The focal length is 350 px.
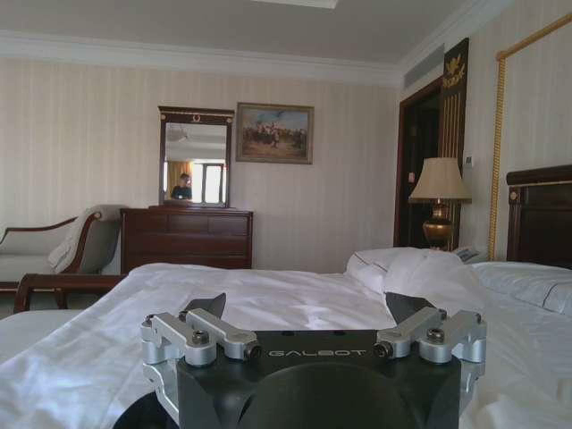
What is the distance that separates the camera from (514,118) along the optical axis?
2.133 metres

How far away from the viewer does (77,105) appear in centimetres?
336.6

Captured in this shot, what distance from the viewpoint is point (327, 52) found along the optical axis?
3.469 meters

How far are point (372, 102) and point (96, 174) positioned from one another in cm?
289.0

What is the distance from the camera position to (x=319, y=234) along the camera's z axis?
3718mm

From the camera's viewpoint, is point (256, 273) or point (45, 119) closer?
point (256, 273)

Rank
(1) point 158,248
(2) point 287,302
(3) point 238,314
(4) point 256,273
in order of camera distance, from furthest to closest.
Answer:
(1) point 158,248 → (4) point 256,273 → (2) point 287,302 → (3) point 238,314

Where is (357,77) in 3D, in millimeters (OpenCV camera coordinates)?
(743, -1502, 3703)

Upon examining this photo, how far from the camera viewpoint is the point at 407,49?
10.996 ft

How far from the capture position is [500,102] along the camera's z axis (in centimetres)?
225.0

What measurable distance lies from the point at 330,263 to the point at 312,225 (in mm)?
444

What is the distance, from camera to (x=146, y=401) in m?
0.528

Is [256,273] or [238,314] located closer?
[238,314]

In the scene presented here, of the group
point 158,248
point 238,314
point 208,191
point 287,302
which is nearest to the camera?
point 238,314

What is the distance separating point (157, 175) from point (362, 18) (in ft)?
7.635

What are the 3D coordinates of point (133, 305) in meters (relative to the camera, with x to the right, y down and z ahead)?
(-0.467, 0.260, 1.065)

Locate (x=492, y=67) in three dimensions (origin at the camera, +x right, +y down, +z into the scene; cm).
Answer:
(137.3, -101.8, 233.4)

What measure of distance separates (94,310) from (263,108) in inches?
114.99

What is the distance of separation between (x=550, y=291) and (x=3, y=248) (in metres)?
4.101

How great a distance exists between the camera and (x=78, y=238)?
2734 mm

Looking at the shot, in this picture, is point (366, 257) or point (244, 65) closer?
point (366, 257)

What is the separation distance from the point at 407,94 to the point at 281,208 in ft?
5.709

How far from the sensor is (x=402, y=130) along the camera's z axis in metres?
3.638
